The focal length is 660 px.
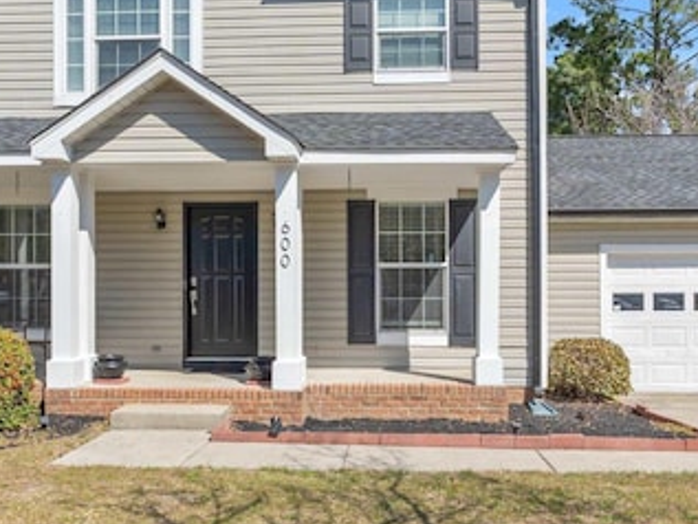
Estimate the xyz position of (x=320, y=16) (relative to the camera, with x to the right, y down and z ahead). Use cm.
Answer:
(-40, -345, 946)

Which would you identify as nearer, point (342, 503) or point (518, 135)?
point (342, 503)

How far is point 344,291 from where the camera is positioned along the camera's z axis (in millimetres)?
9437

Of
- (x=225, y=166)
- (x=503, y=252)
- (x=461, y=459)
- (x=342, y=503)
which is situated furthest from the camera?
(x=503, y=252)

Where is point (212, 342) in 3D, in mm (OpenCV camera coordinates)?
(-1964, 1164, 9551)

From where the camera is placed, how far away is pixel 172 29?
31.1 feet

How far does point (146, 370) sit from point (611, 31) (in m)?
20.1

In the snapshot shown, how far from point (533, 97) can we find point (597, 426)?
4528mm

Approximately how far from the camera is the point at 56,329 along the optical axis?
7.76 meters

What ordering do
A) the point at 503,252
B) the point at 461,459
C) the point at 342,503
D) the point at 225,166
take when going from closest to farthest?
the point at 342,503 < the point at 461,459 < the point at 225,166 < the point at 503,252

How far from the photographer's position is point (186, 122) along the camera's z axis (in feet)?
24.8

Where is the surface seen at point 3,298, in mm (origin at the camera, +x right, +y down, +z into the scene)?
(-4947, 527, 9530)

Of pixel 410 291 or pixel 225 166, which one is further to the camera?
pixel 410 291

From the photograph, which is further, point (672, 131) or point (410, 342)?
point (672, 131)

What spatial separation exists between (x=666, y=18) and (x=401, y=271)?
17965 millimetres

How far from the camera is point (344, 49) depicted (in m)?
9.41

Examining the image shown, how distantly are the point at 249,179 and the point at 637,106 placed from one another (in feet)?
58.1

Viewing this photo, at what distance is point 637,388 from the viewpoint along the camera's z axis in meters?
10.2

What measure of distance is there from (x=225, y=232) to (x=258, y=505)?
18.0ft

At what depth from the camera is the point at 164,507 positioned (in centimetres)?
465

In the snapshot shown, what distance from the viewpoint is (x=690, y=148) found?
40.9 ft

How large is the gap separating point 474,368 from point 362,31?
16.0ft

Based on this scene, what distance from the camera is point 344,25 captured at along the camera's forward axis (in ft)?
30.9
